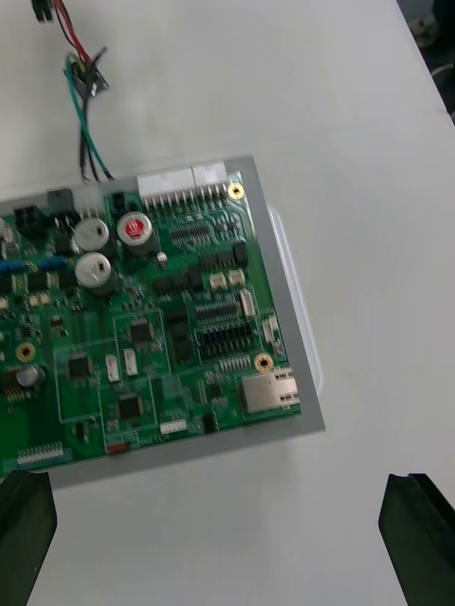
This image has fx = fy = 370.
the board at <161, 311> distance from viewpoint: 19.9cm
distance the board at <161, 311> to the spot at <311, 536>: 22.8cm
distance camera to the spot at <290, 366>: 19.0cm
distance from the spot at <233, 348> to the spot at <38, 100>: 39.1cm
